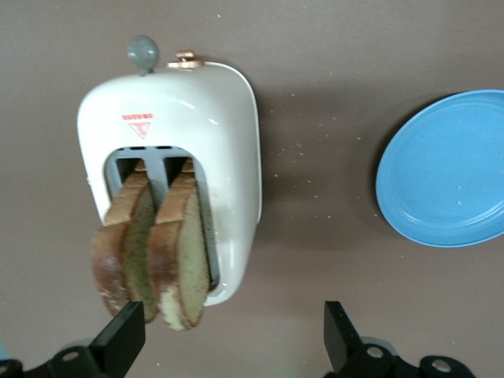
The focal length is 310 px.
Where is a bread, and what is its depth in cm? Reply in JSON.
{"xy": [177, 251], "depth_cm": 20.4}
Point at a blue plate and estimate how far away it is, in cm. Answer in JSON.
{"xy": [439, 177], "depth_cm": 38.1}
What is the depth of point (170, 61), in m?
0.364
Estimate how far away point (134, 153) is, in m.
0.246
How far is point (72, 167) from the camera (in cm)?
44.1
